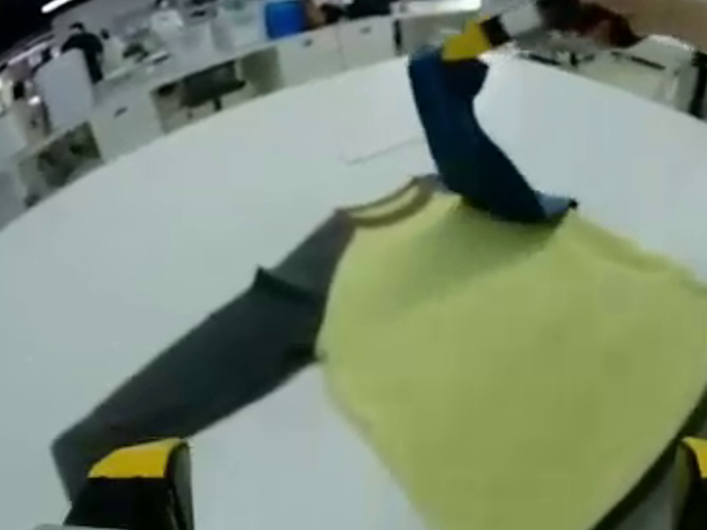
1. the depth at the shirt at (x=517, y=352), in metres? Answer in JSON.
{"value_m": 0.320}
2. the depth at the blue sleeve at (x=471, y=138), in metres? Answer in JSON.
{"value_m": 0.378}
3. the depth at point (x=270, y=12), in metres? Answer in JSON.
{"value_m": 2.177}
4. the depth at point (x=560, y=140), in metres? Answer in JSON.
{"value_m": 0.615}
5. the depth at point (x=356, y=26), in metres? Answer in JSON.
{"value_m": 2.304}
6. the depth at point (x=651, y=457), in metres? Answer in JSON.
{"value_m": 0.217}
